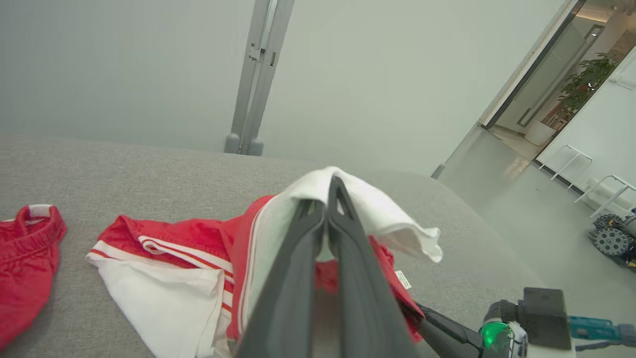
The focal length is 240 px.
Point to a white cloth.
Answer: column 377, row 209
